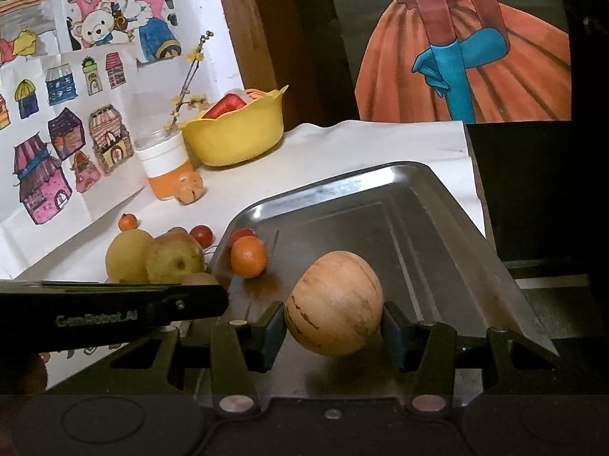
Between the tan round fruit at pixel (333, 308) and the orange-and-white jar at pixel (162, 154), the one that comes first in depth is the tan round fruit.
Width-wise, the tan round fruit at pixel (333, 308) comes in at 3.7 cm.
